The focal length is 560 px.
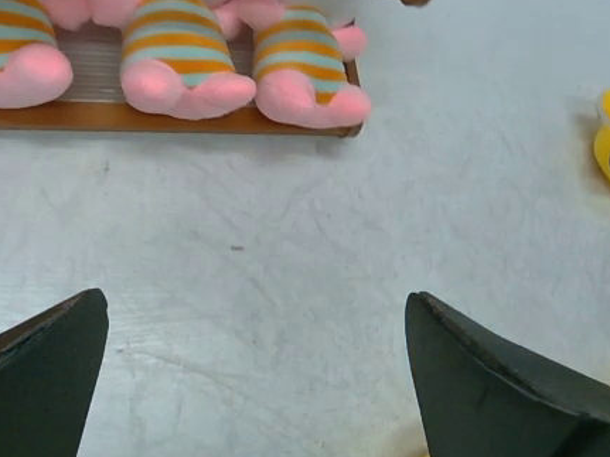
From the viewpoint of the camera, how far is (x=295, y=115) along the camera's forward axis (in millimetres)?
434

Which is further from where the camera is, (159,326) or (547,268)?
(547,268)

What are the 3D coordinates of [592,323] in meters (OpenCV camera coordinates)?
(0.288, 0.095, 0.568)

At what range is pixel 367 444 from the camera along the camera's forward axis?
0.448 m

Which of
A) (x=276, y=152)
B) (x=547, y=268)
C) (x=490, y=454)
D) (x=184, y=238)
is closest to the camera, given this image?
(x=490, y=454)

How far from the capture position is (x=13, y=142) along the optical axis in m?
0.420

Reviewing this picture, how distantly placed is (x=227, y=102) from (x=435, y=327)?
1.054 ft

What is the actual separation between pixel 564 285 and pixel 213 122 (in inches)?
15.06

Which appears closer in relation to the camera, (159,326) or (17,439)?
(17,439)

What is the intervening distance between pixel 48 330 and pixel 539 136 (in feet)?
2.001

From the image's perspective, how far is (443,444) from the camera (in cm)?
11.8

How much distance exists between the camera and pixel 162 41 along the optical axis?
387 millimetres

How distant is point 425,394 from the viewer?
13.2 centimetres

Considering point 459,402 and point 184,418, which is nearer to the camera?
point 459,402

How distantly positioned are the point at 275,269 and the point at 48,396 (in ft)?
1.173

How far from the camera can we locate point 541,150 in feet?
2.020

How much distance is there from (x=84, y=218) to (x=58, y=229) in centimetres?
2.1

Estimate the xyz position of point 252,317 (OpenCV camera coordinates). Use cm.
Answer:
(-4.3, 7.2, 44.6)

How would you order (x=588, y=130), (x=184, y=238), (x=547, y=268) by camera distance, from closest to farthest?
(x=184, y=238) → (x=547, y=268) → (x=588, y=130)

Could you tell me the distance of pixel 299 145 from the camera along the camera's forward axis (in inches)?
20.10

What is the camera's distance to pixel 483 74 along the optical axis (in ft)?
2.038

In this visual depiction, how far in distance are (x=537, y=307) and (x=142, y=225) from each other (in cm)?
38.0

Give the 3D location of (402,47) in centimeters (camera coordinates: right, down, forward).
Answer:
(10.2, -19.0, 59.2)
